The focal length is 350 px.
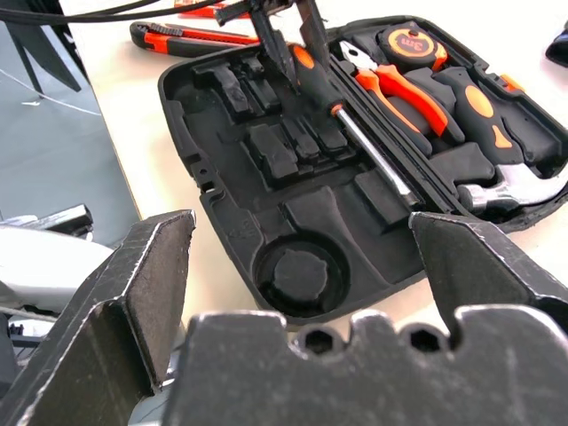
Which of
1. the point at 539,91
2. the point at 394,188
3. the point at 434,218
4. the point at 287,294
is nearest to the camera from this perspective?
the point at 434,218

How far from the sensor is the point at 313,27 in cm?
27.7

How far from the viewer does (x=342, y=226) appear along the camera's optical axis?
0.22 meters

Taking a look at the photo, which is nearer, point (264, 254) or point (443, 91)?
point (264, 254)

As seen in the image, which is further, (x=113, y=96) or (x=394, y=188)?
(x=113, y=96)

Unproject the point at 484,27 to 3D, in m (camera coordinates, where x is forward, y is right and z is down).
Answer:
(0.424, 0.246, -0.221)

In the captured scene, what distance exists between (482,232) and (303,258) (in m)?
0.15

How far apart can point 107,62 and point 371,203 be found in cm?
28.8

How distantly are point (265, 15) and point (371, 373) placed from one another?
283 mm

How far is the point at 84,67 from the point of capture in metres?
0.34

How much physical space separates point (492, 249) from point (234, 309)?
0.17 metres

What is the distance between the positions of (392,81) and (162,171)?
207 millimetres

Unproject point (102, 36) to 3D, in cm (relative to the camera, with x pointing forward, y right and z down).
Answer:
(36.6, -18.7, -18.2)

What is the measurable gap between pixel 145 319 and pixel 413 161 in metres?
0.23

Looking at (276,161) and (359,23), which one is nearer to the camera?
(276,161)

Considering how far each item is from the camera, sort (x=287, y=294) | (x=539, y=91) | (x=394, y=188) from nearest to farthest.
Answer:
(x=287, y=294), (x=394, y=188), (x=539, y=91)

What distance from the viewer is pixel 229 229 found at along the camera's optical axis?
0.714 ft

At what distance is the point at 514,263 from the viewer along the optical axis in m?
0.06

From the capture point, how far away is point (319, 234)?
0.22m

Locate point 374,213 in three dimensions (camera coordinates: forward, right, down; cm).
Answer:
(24.4, 6.5, 0.2)

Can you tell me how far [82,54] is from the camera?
1.141 feet

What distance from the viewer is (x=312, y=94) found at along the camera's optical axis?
0.925 ft

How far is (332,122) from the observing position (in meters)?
0.28
